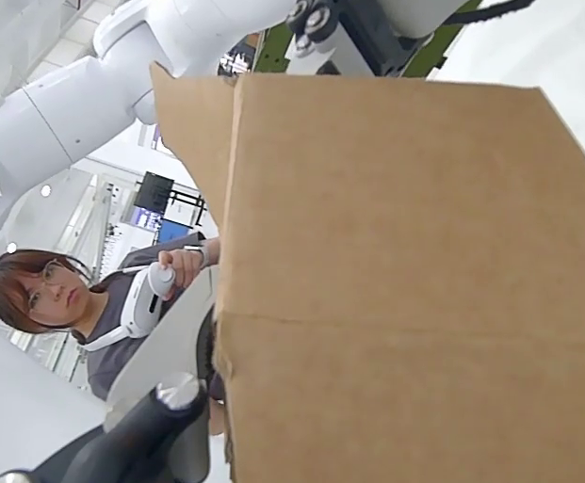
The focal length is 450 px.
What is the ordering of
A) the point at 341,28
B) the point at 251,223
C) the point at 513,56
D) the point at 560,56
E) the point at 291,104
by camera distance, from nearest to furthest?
the point at 251,223, the point at 291,104, the point at 341,28, the point at 560,56, the point at 513,56

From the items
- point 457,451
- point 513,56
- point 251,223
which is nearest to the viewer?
point 457,451

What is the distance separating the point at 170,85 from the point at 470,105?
0.304 feet

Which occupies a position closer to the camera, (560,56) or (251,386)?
(251,386)

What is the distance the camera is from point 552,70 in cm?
38.2

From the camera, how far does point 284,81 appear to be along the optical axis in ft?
0.358

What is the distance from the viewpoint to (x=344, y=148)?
0.311 feet

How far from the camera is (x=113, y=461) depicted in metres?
0.065

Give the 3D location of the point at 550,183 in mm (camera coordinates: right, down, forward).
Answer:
(52, -12, 93)

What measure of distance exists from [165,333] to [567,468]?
0.251ft

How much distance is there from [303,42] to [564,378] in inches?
4.66

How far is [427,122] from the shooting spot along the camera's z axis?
0.103m

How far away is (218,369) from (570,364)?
2.07 inches

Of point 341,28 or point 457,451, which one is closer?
point 457,451

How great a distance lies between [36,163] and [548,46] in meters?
0.479

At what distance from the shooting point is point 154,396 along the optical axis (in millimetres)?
78

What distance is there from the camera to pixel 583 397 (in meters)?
0.064

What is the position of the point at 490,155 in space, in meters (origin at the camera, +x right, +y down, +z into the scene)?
(0.041, -0.018, 0.097)

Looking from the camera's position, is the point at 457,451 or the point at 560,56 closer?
the point at 457,451

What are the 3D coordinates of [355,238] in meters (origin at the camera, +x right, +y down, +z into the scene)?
(0.011, -0.001, 0.080)

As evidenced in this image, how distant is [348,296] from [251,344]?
1.7cm

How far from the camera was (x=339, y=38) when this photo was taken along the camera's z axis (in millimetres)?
134

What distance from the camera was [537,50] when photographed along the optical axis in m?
0.404
